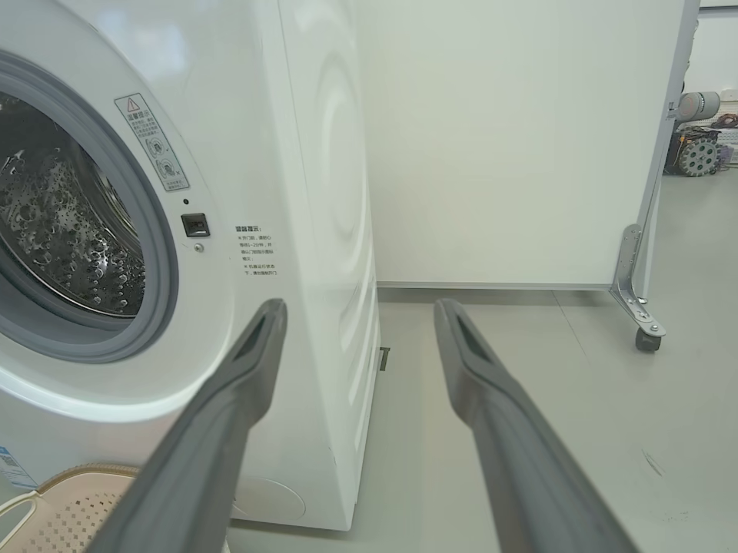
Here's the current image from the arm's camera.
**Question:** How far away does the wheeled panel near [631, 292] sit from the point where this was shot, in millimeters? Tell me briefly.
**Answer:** The range from the camera to the wheeled panel near [631, 292] is 981 millimeters.

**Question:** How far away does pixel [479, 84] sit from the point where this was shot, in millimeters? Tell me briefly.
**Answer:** The range from the camera to pixel [479, 84] is 825 millimeters.

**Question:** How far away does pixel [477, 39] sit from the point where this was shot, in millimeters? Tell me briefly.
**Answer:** The range from the camera to pixel [477, 39] is 792 millimeters.

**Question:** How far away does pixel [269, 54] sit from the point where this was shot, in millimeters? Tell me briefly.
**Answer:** The range from the camera to pixel [269, 54] is 275 millimeters.

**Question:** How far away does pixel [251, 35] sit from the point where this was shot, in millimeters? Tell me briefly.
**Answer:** The range from the camera to pixel [251, 35] is 263 millimeters.

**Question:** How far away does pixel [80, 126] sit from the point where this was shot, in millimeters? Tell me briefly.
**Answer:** The range from the camera to pixel [80, 126] is 306 millimeters.

